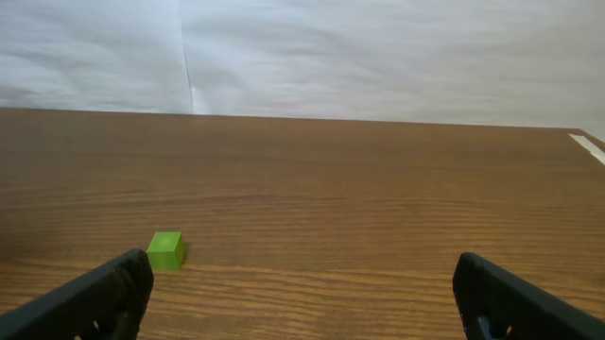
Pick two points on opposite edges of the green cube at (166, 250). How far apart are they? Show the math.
Physical size: about 3.6 cm
Endpoints: (166, 232), (166, 269)
Apparent size = 269 - 232 = 37 px
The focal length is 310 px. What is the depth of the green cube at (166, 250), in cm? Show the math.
Distance = focal length * physical size / apparent size = 310 * 3.6 / 37 = 30.2 cm
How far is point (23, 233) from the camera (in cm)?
34.2
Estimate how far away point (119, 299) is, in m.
0.08
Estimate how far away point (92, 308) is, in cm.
7.2
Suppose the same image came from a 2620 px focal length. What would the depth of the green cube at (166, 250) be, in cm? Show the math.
Distance = focal length * physical size / apparent size = 2620 * 3.6 / 37 = 254.9 cm
